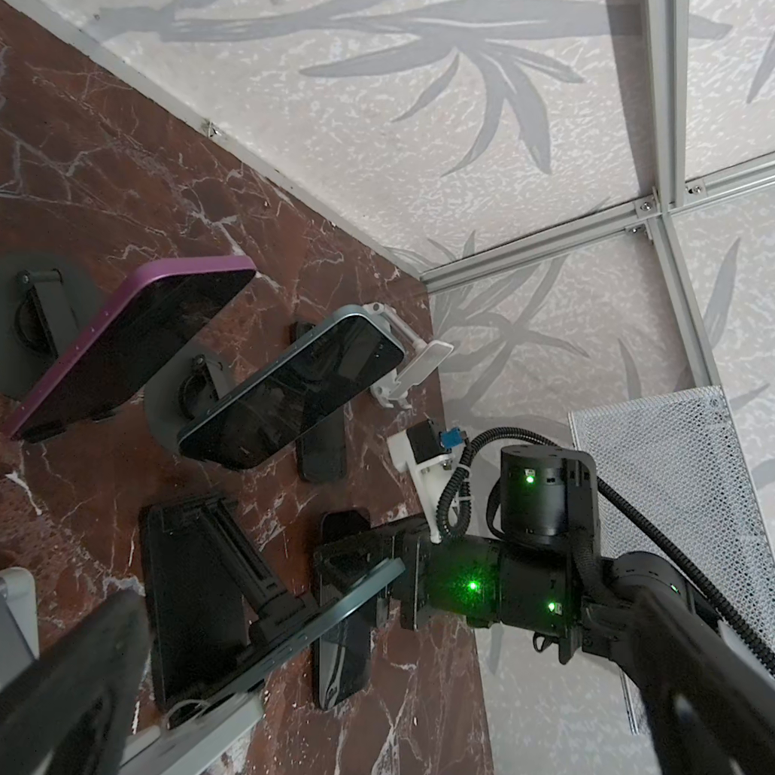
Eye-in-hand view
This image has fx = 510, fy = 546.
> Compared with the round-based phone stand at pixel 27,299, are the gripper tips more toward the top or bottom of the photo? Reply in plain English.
The gripper tips are closer to the bottom edge than the round-based phone stand at pixel 27,299.
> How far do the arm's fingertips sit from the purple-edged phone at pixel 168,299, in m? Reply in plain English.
The gap between the jaw tips and the purple-edged phone at pixel 168,299 is about 0.176m.
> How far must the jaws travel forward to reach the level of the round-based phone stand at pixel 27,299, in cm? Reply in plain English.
The axial distance from the jaws to the round-based phone stand at pixel 27,299 is 20.7cm.
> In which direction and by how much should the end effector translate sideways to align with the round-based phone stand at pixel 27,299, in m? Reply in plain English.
Lining my fingers up with the round-based phone stand at pixel 27,299 takes a sideways move of 0.203m left.
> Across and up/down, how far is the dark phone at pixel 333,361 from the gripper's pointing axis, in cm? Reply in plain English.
Aligning the claw with the dark phone at pixel 333,361 in gripper coordinates takes 3.1cm left and 6.9cm down.
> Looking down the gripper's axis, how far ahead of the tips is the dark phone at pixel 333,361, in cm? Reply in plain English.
The forward distance from the fingertips along the gripper's axis to the dark phone at pixel 333,361 is 21.2cm.
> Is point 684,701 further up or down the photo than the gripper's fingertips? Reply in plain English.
Point 684,701 is further down in the photo.
